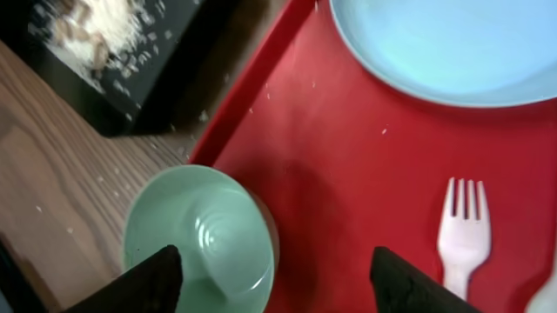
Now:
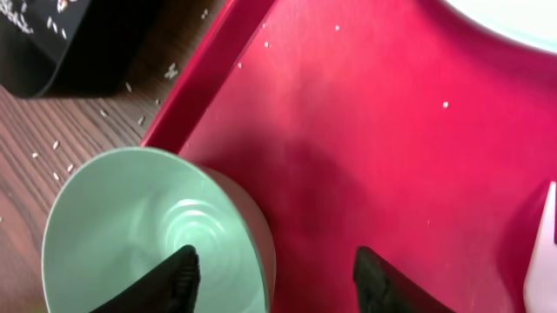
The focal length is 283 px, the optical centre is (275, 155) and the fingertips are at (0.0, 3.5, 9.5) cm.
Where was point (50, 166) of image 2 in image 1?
[112, 187]
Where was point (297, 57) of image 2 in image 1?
[289, 104]
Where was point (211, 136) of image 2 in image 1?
[232, 159]
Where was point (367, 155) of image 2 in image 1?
[338, 169]
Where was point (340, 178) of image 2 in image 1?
[321, 186]
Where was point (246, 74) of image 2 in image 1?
[256, 116]
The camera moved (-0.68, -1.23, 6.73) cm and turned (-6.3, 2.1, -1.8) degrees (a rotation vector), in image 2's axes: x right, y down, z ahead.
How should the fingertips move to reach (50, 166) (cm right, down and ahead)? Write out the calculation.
In image 1: (112, 187)
Lens distortion: small
Without the rotation = (112, 187) rotated by (6.3, -2.1, 1.8) degrees = (98, 151)
Disparity in x = 98 - 50 = 48 px
Pixels from centre = 98 - 275 = -177 px
Depth = (focal length · move right - pixels from centre · move ahead) / disparity = (283 · (-0.68) - (-177) · 6.73) / 48 = (-192.44 - (-1191.21)) / 48 = 998.77 / 48 = 20.8 cm
Right of the camera ≈ -16.7 cm
Down from the camera ≈ 0.8 cm
From the fingertips = (right, down, depth) - fingertips = (-16.7, 0.8, 20.8) - (0.0, 3.5, 9.5) = (-16.7, -2.7, 11.3) cm
Is that point where the fingertips would close? no
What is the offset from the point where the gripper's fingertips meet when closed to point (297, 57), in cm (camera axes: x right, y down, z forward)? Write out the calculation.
In image 1: (289, 104)
Lens distortion: small
Without the rotation = (289, 104) rotated by (6.3, -2.1, 1.8) degrees = (281, 71)
Disparity in x = 281 - 297 = -16 px
Pixels from centre = 281 - 275 = 6 px
Depth = (focal length · move right - pixels from centre · move ahead) / disparity = (283 · (-0.68) - 6 · 6.73) / (-16) = (-192.44 - 40.38) / (-16) = -232.82 / (-16) = 14.6 cm
Right of the camera = (x - centre x) · depth / focal length = (297 - 275) · 14.6 / 283 = 1.1 cm
Down from the camera = (y - centre y) · depth / focal length = (57 - 155) · 14.6 / 283 = -5.1 cm
From the fingertips = (right, down, depth) - fingertips = (1.1, -5.1, 14.6) - (0.0, 3.5, 9.5) = (1.1, -8.6, 5.1) cm
Is that point where the fingertips would close? no
